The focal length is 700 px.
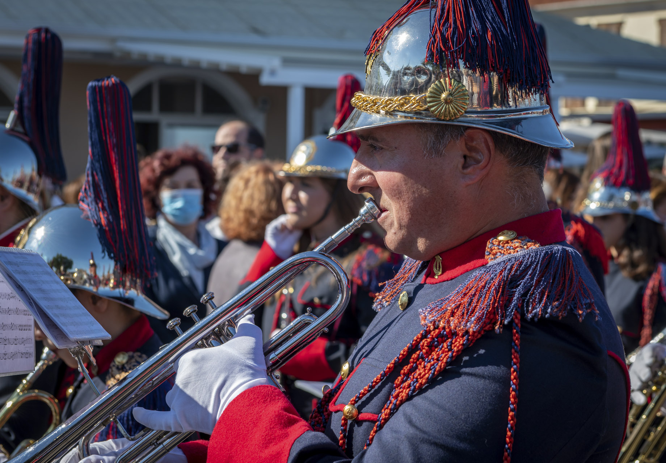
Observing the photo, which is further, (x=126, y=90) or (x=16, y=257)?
(x=126, y=90)

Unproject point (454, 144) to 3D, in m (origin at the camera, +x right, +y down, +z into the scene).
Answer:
(0.26, -0.19, 1.52)

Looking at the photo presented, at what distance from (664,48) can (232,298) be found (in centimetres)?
1631

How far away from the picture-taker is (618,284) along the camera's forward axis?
426cm

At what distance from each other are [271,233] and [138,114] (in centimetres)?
760

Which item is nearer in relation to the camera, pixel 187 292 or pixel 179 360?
pixel 179 360

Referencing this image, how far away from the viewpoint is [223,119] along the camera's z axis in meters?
11.5

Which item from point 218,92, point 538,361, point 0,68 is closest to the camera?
point 538,361

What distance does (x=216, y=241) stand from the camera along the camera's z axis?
18.1 feet

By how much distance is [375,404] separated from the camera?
1517 millimetres

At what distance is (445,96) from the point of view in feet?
4.86

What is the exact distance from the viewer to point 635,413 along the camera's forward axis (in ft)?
10.5

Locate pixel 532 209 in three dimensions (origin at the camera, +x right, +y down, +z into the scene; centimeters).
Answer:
(45, -5, 158)

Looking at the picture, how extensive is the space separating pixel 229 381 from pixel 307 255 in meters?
0.39

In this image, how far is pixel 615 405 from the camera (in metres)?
1.43

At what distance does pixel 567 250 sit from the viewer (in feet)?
4.78

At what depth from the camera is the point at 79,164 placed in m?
10.1

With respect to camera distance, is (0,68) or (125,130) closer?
(125,130)

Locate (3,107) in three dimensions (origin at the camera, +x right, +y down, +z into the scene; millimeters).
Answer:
(-4663, -1752, 9922)

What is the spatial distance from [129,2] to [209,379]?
1024cm

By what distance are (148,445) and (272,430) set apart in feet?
1.51

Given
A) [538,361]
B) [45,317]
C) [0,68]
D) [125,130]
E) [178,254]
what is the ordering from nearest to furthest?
1. [538,361]
2. [45,317]
3. [125,130]
4. [178,254]
5. [0,68]

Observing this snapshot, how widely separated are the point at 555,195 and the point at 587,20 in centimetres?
2525
